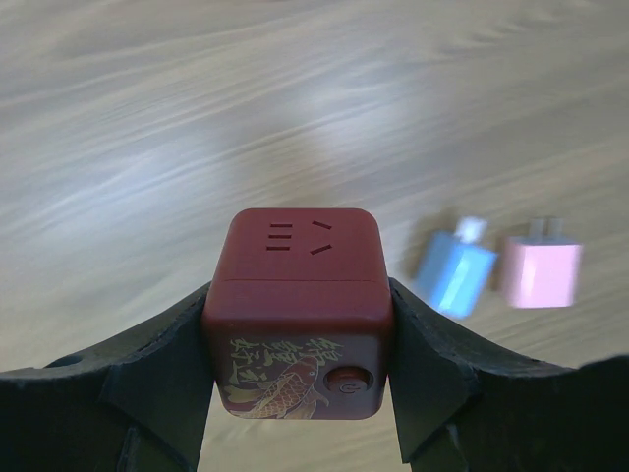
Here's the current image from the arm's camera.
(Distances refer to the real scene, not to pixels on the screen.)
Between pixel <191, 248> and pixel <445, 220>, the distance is seventeen centimetres.
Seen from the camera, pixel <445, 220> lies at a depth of twenty-six centimetres.
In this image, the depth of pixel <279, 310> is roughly eleven centimetres.
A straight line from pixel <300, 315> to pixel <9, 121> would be twenty-three centimetres long.
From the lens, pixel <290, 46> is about twenty-three centimetres away.
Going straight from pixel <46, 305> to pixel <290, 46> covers twenty-three centimetres.
